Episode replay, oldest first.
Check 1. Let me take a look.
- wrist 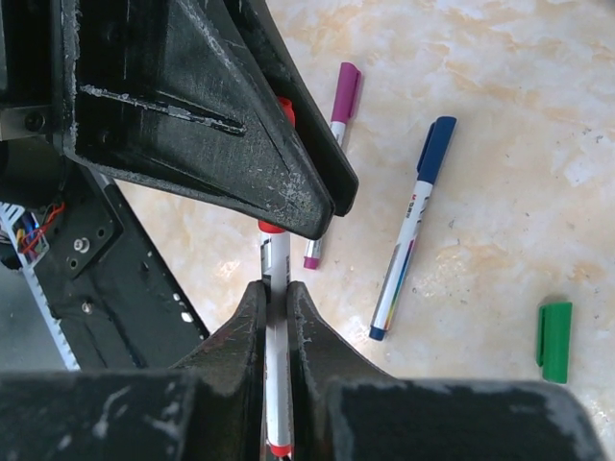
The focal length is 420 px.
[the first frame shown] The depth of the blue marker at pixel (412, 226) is 252 mm.
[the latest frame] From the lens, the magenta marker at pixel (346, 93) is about 279 mm away.
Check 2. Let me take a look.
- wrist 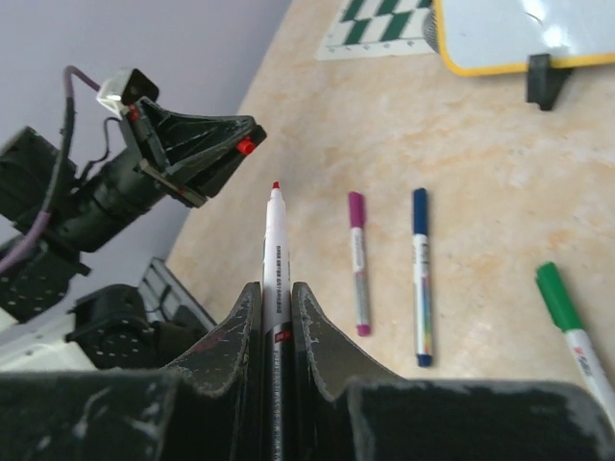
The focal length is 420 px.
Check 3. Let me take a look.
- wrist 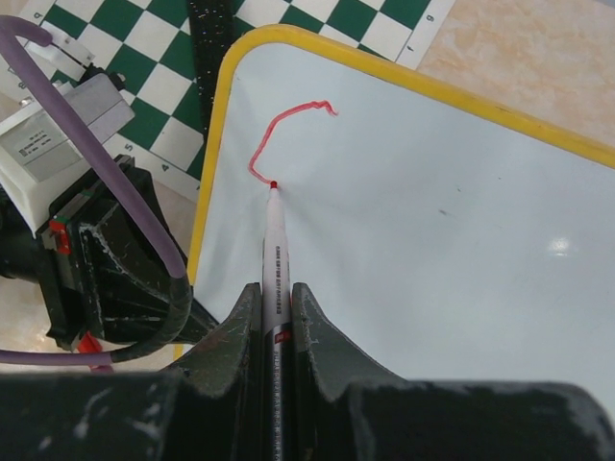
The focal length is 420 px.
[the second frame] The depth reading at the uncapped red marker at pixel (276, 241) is 149 mm.
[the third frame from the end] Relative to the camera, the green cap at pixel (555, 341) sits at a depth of 216 mm.
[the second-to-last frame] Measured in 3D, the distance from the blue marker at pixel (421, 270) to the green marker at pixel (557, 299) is 96 mm.
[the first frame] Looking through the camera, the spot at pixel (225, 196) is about 123 mm away.
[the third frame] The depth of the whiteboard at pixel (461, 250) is 187 mm.
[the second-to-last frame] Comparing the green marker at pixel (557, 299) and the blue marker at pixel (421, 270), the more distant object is the blue marker.
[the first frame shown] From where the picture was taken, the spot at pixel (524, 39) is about 252 mm away.
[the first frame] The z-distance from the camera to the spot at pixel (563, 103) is 239 mm.
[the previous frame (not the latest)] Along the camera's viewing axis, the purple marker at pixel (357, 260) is 368 mm out.
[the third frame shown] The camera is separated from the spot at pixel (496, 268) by 189 mm.
